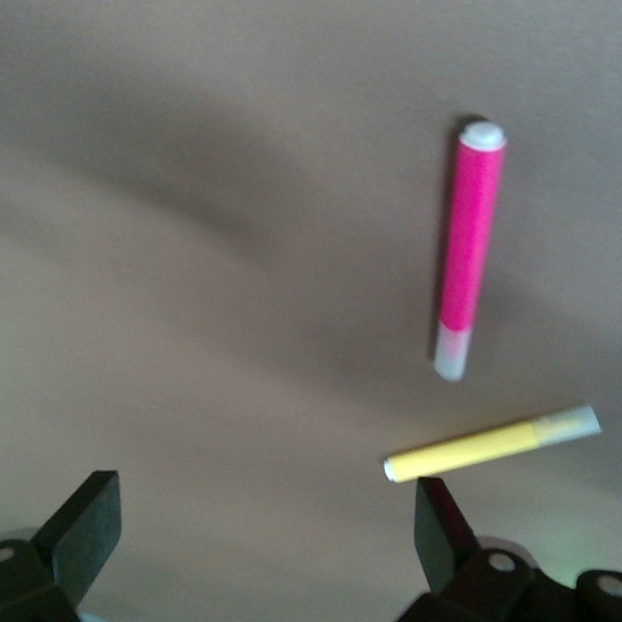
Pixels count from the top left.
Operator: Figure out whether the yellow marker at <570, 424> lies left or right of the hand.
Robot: right
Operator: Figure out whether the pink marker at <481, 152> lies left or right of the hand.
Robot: right
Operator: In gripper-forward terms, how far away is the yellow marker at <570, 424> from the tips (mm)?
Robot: 127 millimetres
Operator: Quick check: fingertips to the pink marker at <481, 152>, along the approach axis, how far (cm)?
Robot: 3.2 centimetres
